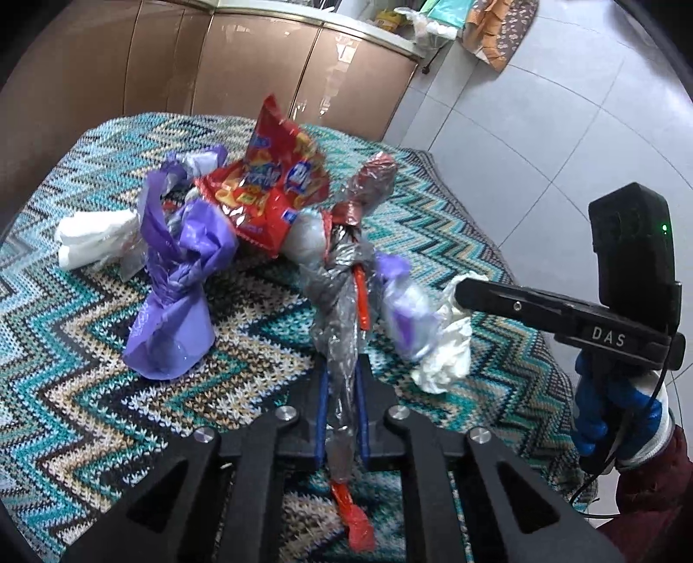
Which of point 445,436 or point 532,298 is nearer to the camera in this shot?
point 445,436

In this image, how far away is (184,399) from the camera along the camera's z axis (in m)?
0.11

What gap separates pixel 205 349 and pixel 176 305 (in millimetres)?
27

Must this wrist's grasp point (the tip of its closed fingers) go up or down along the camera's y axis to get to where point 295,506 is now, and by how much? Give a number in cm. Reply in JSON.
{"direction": "down", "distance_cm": 6.7}

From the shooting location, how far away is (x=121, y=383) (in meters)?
0.10

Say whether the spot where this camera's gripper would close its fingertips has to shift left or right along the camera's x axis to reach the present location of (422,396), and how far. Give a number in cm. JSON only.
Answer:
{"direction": "right", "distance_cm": 5.2}

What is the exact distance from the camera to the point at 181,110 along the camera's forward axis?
710 mm

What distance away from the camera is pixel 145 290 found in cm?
13.2

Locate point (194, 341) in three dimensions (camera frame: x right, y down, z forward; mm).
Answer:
(-76, 26, 120)

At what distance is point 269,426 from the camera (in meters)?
0.07

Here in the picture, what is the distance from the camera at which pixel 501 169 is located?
2.242ft

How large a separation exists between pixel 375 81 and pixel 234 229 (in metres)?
1.18

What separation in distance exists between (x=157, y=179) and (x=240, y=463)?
0.12 metres

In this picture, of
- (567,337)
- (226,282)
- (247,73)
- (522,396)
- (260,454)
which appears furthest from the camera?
(247,73)

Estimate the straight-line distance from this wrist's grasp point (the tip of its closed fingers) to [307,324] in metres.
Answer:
0.04

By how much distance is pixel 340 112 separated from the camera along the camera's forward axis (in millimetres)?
998

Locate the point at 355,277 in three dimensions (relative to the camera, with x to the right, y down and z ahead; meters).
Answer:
(0.006, -0.007, 0.123)

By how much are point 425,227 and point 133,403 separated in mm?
313

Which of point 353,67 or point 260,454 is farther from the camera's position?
point 353,67

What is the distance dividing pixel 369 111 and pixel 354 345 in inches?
48.92

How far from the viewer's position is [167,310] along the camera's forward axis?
0.11 meters

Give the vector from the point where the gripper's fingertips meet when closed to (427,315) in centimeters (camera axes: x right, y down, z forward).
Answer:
(4.7, -2.2, 1.0)

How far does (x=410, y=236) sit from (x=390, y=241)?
0.115 feet

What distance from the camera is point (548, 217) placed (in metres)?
0.54

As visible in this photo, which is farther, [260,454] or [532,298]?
[532,298]

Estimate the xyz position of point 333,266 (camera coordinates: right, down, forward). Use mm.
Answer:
(-4, -12, 122)

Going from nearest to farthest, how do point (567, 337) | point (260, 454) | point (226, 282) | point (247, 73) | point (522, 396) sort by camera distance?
point (260, 454)
point (567, 337)
point (226, 282)
point (522, 396)
point (247, 73)
